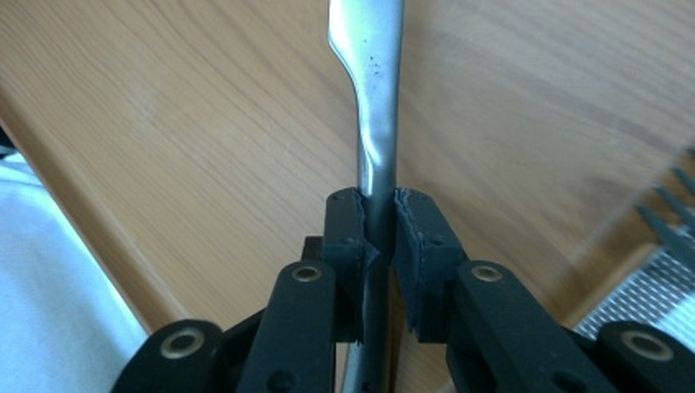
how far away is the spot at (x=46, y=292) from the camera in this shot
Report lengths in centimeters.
14.5 centimetres
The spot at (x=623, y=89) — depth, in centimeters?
10.0 centimetres
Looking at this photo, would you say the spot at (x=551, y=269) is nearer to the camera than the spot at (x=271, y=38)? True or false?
true
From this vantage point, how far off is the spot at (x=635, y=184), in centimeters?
9.8 centimetres
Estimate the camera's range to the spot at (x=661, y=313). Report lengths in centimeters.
9.7 centimetres
